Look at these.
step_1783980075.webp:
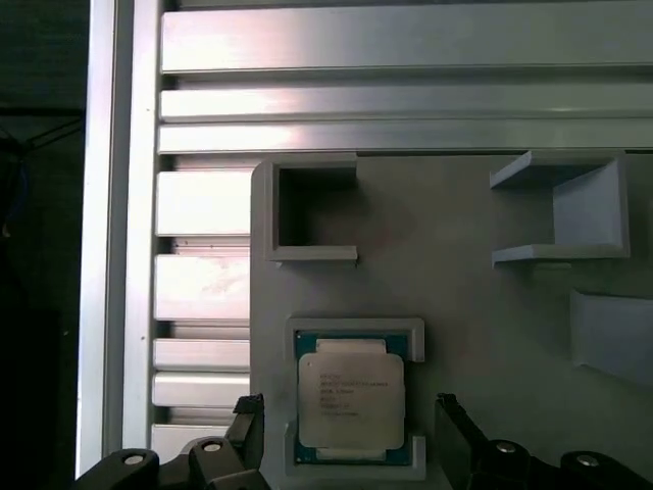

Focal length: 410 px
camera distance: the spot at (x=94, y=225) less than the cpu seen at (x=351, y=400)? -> no
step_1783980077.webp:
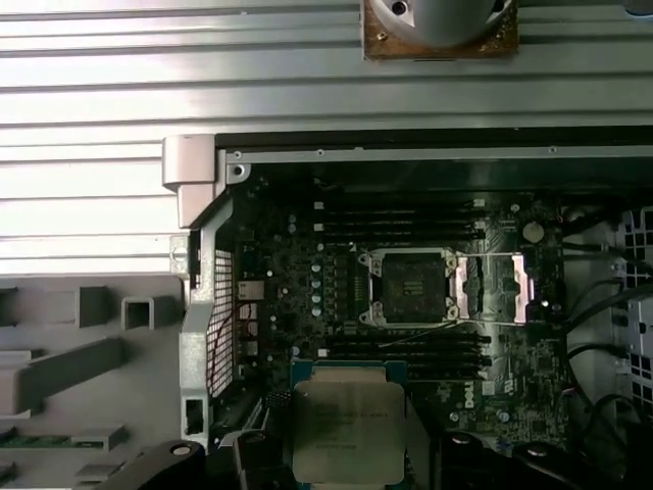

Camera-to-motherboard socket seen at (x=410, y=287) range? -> around 38.1 centimetres
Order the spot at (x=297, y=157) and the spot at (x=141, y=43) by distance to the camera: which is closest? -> the spot at (x=297, y=157)
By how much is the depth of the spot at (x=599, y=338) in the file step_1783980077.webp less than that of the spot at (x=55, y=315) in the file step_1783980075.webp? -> 67.5 centimetres
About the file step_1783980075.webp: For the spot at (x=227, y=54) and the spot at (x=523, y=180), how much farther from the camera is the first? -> around 3.3 centimetres
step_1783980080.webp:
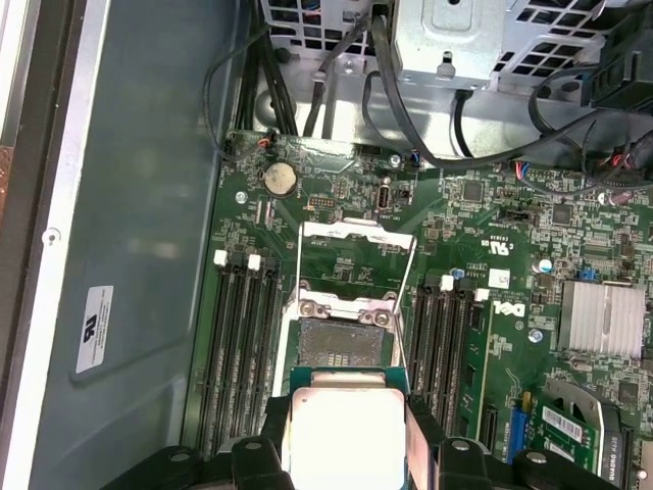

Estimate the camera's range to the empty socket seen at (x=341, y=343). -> around 24.9 centimetres
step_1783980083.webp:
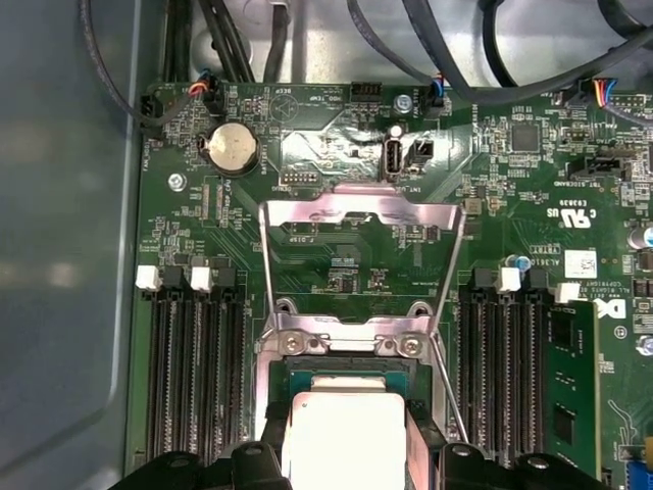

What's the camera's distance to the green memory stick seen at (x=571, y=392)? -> around 14.2 centimetres
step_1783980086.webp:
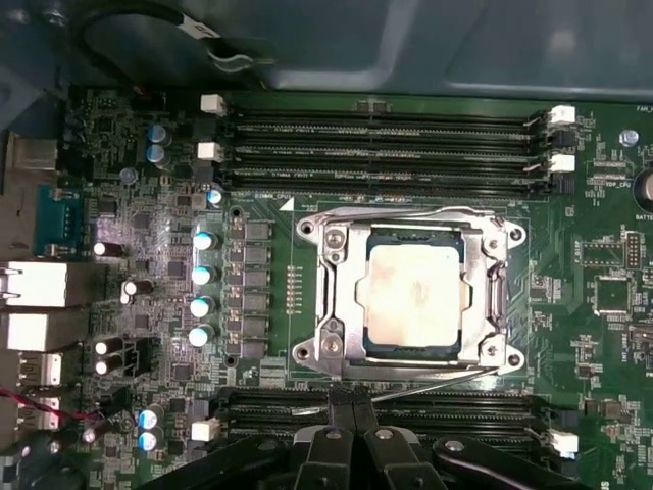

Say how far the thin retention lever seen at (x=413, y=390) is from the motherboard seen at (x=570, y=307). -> around 8.0 centimetres
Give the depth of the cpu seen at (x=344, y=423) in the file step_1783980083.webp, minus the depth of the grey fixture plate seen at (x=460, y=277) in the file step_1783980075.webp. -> -3.1 centimetres
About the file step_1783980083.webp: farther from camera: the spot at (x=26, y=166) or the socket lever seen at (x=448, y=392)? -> the socket lever seen at (x=448, y=392)
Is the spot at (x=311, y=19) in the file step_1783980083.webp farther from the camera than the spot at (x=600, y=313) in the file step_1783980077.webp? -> no
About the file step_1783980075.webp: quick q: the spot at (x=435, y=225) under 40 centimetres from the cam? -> yes
